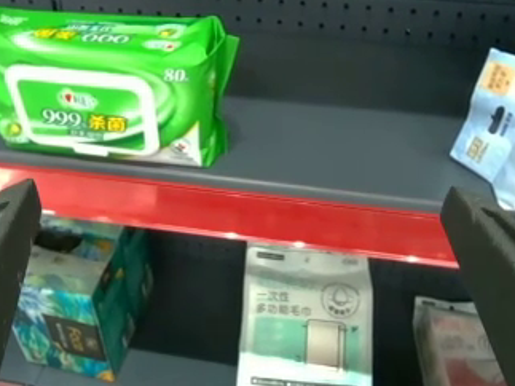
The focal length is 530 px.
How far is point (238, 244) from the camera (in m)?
0.867
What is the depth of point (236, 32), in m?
0.632
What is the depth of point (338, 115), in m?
0.491
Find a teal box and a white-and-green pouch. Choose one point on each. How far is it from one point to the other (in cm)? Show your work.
Teal box: at (78, 300), depth ≈ 61.5 cm
White-and-green pouch: at (303, 335), depth ≈ 69.2 cm
Gap in the image plane ≈ 28.4 cm
Depth gap = 69.2 - 61.5 = 7.7 cm
Straight-line distance = √(gap in the image plane² + depth gap²) = √(28.4² + 7.7²) = 29.4 cm
